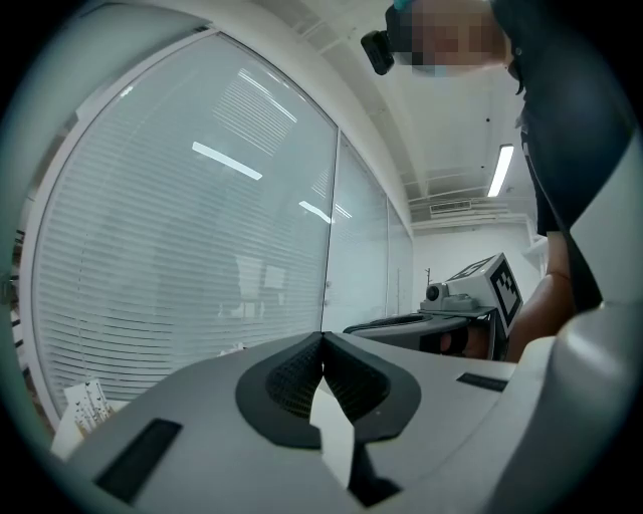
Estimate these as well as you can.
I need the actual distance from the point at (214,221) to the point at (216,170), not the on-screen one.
approx. 7.0 inches
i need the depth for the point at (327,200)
approx. 33.0 inches
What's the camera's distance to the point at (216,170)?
approx. 15.8 inches
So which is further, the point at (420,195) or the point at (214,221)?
the point at (420,195)
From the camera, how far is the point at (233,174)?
approx. 17.7 inches
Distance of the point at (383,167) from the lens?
approx. 69.9 inches
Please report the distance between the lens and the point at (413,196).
approx. 120.8 inches
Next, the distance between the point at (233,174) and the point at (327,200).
approx. 20.3 inches
